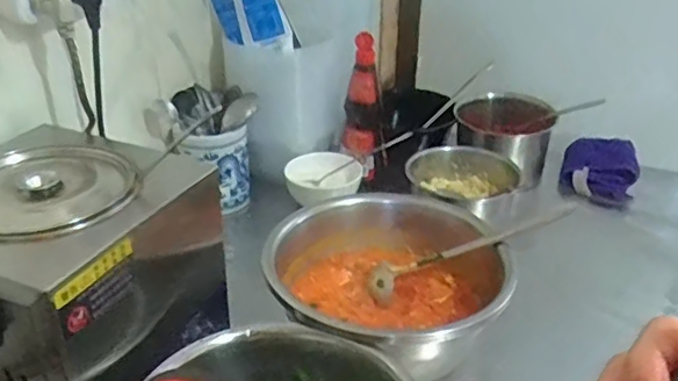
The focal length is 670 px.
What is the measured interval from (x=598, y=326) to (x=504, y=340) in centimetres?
12.0

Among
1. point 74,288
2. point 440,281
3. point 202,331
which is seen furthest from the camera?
point 440,281

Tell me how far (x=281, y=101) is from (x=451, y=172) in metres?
0.257

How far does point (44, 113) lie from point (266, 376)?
0.357 metres

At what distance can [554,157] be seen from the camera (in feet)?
3.532

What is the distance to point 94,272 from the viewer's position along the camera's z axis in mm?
488

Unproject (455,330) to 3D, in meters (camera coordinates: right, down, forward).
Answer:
(0.105, 0.126, 0.606)

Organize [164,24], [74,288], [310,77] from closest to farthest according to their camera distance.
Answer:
1. [74,288]
2. [164,24]
3. [310,77]

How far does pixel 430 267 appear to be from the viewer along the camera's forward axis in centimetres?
72.9

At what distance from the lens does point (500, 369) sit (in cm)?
72.6

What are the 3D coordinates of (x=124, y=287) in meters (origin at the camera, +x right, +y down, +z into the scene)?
(-0.166, 0.075, 0.521)

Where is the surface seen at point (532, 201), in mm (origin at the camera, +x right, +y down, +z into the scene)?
(299, 17, 1040)

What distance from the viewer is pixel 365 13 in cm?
106.1

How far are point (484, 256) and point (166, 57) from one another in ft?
1.589

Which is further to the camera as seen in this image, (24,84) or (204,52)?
(204,52)

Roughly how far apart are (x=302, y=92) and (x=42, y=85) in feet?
1.205

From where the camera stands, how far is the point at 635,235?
3.013 ft

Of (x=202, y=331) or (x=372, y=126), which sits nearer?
(x=202, y=331)

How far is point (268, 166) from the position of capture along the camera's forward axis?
0.942 m

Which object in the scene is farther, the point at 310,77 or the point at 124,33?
the point at 310,77

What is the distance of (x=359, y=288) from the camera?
0.731 meters

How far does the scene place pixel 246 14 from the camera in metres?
0.882

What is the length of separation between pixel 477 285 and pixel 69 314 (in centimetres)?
41.5
